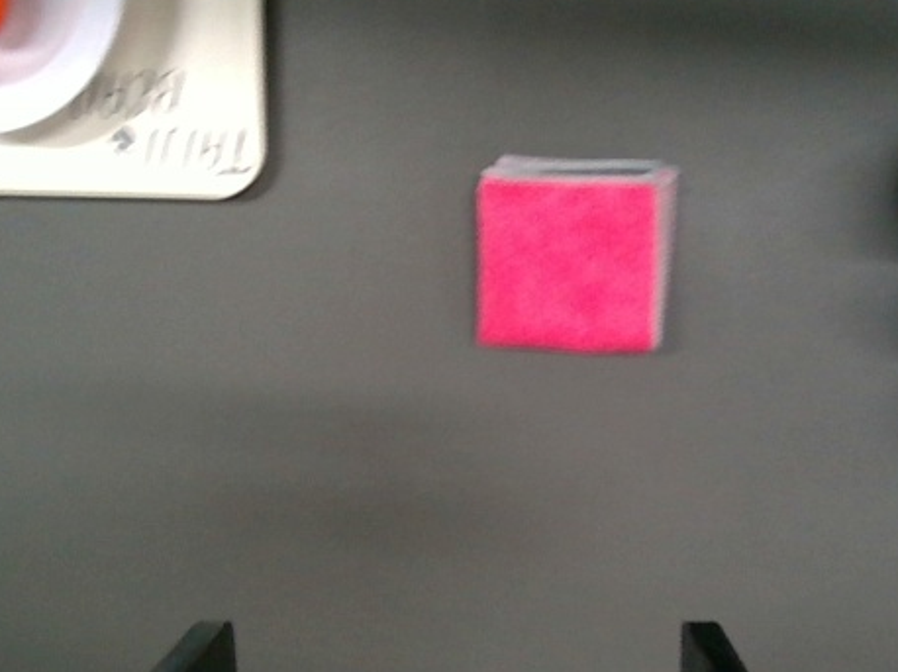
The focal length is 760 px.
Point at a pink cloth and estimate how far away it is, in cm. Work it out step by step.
Pixel: (573, 241)
Opposite edges: (478, 253), (666, 261)
Apparent span = sqrt((666 - 478)^2 + (261 - 253)^2) = 188 px
Real span: about 12.3 cm
Depth = focal length * real span / apparent span = 760 * 12.3 / 188 = 49.7 cm
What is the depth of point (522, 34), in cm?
49.0
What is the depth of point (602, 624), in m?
0.56
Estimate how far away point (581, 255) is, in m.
0.50
